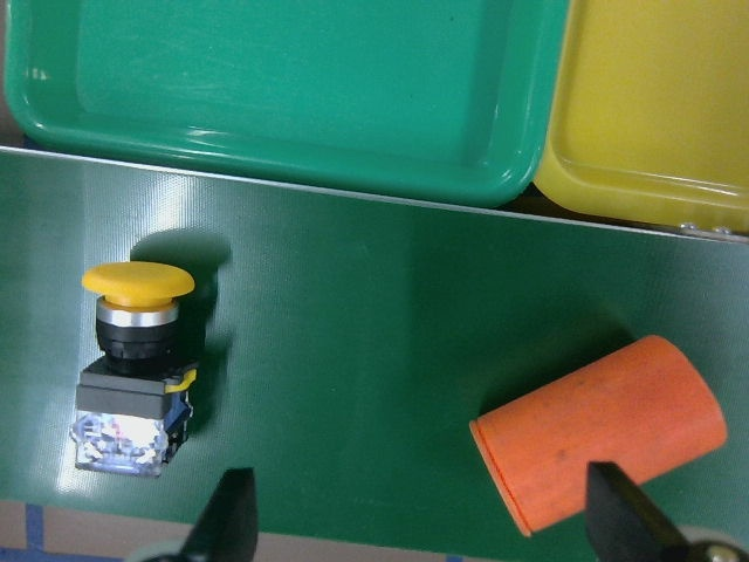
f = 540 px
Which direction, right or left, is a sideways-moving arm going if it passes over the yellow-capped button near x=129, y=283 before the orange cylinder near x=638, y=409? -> right
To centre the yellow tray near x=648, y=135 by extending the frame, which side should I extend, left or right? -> right
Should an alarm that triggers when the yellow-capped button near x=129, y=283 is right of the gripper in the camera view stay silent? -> yes
